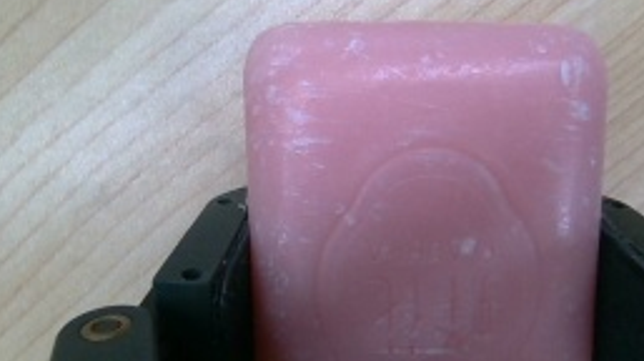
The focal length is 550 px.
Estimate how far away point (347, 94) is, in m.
0.067
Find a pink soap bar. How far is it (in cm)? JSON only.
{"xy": [427, 126], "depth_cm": 6.7}
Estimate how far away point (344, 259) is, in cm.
6.9
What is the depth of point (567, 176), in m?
0.069
